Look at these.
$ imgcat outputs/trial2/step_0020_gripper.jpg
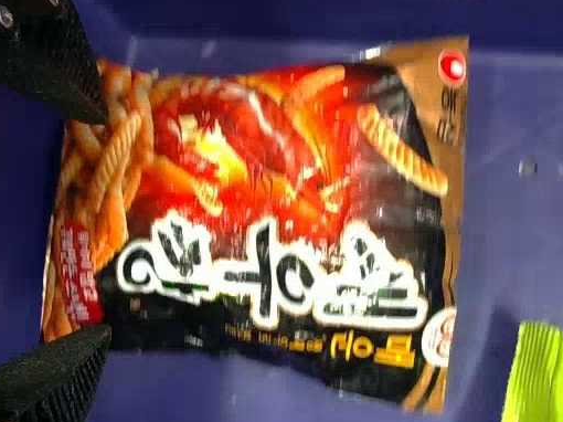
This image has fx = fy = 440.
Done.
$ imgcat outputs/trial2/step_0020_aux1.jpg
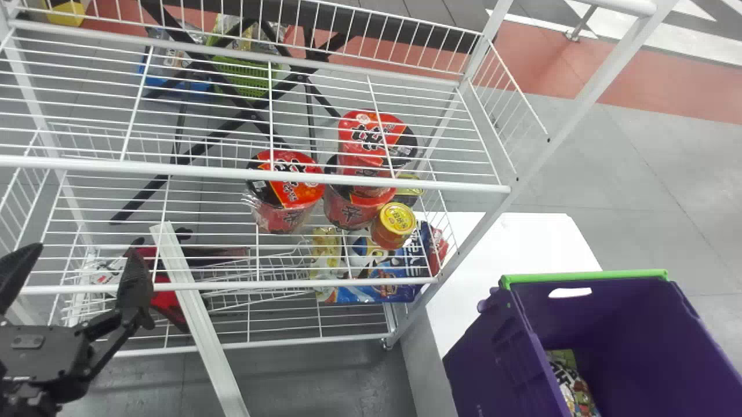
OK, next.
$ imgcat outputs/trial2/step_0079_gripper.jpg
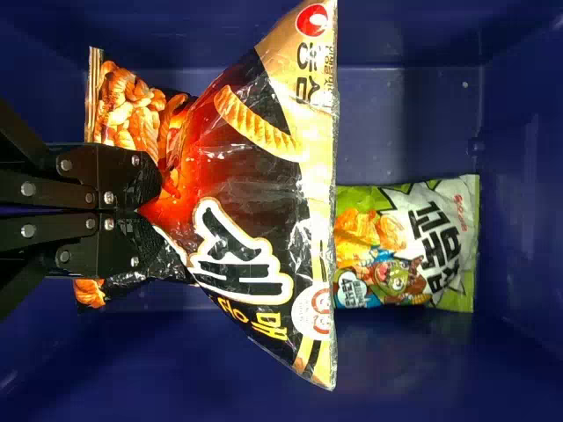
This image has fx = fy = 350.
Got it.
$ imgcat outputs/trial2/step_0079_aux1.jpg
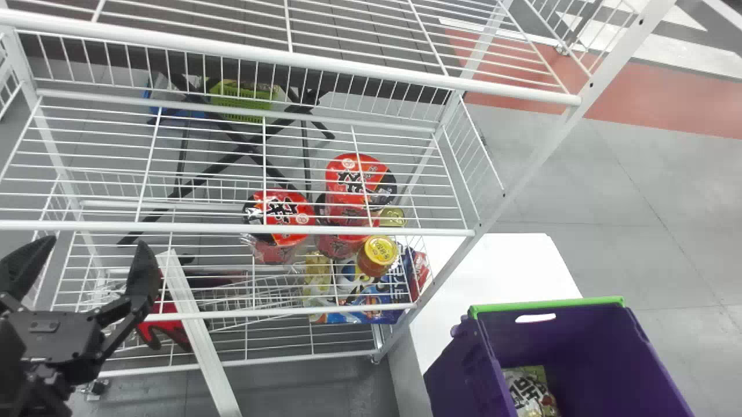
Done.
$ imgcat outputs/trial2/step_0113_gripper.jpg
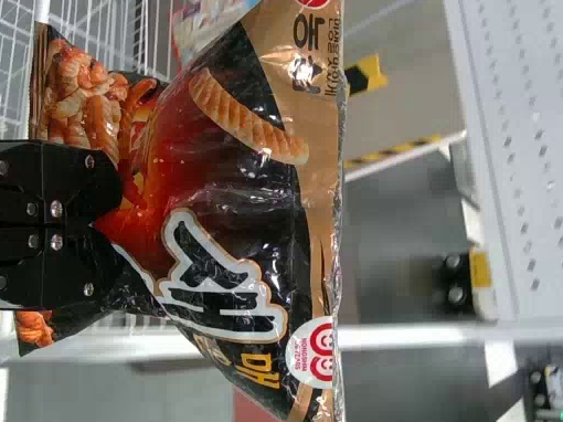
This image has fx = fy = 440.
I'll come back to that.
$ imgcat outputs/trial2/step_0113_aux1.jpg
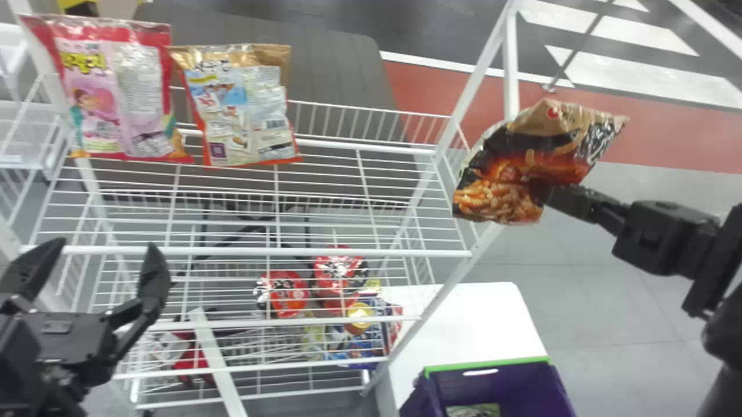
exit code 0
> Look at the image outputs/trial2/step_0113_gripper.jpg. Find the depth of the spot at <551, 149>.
37.2 cm
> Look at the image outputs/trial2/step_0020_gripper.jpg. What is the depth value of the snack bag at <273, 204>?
19.0 cm
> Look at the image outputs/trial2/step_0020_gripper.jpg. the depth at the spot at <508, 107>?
21.6 cm
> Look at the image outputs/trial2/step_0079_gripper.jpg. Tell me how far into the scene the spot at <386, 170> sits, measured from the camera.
22.7 cm
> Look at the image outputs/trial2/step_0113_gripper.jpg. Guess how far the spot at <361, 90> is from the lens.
175.6 cm
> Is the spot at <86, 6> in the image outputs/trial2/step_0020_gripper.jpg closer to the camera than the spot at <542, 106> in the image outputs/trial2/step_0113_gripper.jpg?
Yes
